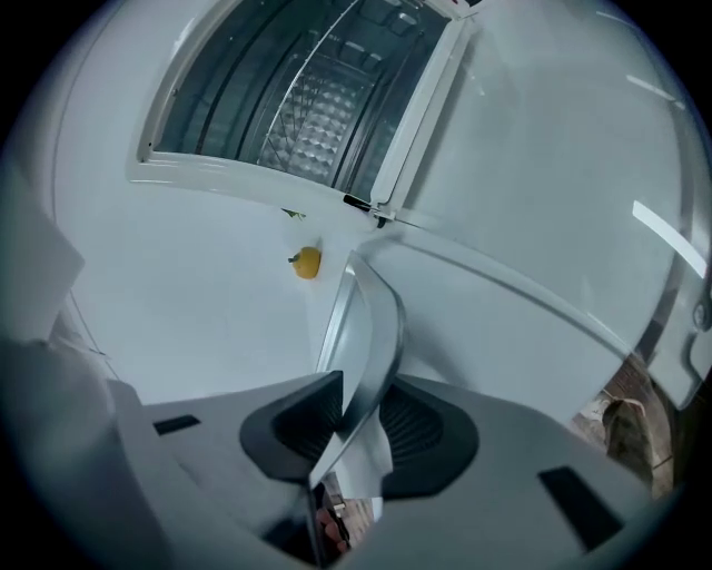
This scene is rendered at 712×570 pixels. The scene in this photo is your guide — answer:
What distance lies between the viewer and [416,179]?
134 mm

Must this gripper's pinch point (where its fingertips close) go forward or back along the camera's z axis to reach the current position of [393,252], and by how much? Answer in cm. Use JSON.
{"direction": "forward", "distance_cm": 5.5}

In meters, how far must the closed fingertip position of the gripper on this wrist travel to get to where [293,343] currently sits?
0.74

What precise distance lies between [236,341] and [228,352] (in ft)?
0.33

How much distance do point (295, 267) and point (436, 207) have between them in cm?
44.0

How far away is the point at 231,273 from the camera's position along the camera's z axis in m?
0.50

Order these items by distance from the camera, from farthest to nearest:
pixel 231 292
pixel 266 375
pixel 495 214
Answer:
pixel 266 375
pixel 231 292
pixel 495 214

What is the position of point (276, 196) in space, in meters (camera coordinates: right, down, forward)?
(-0.066, -0.074, 0.118)

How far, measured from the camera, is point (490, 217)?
7.9 cm

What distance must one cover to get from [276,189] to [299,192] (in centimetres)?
1.9

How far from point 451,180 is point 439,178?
0.041ft

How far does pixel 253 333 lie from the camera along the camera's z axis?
654 millimetres

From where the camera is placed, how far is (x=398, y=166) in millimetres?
127

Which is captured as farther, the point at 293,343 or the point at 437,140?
the point at 293,343

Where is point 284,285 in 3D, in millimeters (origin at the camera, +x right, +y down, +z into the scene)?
(-273, -12, 590)

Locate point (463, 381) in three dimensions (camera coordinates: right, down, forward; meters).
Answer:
(0.061, 0.054, 0.081)

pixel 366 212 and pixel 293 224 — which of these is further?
pixel 293 224

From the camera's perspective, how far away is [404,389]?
7.6 cm

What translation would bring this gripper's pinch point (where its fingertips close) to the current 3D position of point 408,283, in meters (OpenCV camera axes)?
(0.049, -0.058, 0.030)

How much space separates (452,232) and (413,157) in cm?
7.5

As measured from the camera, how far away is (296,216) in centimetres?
48.0

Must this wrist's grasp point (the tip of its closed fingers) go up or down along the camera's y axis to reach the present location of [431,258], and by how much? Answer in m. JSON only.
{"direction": "up", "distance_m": 0.075}

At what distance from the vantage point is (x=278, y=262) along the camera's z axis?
0.54 m

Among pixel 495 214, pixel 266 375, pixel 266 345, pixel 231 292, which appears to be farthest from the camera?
pixel 266 375

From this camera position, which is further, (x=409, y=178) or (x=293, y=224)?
(x=293, y=224)

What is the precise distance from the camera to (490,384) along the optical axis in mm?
67
